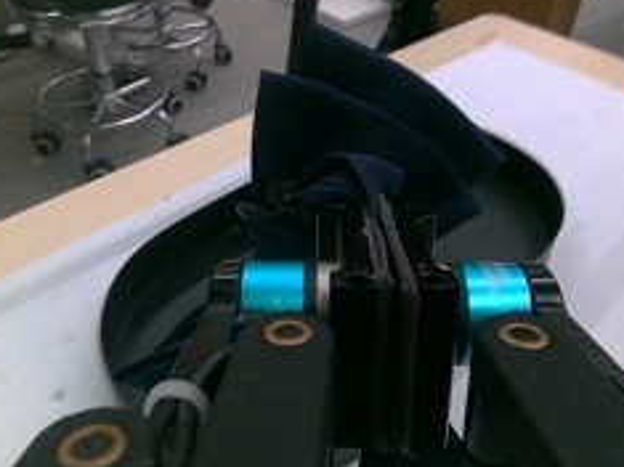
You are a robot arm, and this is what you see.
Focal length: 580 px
Need the farther of the spot at pixel [277, 35] and the spot at pixel [378, 269] from the camera.
Options: the spot at pixel [378, 269] | the spot at pixel [277, 35]
the spot at pixel [277, 35]
Need depth of the spot at pixel [73, 104] from the camera.
Options: 1448 mm | 4415 mm | 829 mm | 2528 mm
1448 mm
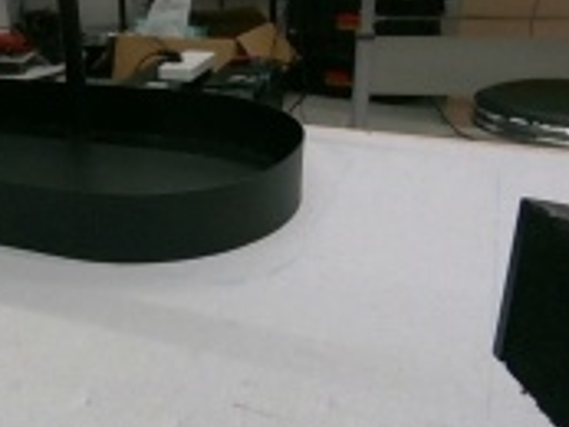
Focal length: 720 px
Need the farther of the spot at pixel [508, 93] and the spot at pixel [310, 90] from the camera.
Options: the spot at pixel [508, 93] | the spot at pixel [310, 90]
the spot at pixel [310, 90]
Need depth of the spot at pixel [208, 60] from the camera.
Options: 1867 mm | 2974 mm
1867 mm
